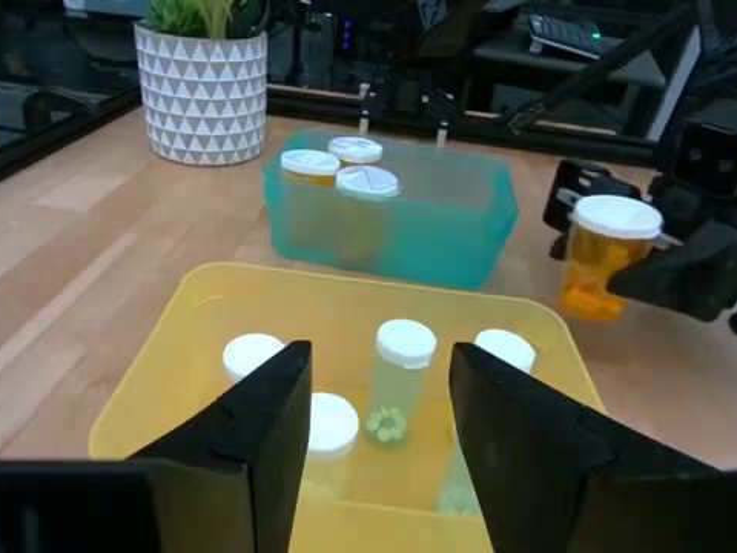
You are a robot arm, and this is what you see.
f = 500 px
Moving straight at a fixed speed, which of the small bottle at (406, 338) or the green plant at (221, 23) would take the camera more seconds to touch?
The green plant

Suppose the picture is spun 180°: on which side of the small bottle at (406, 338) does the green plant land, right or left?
Right

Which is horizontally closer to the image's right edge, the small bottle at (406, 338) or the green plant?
The small bottle

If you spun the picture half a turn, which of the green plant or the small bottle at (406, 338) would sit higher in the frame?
The small bottle

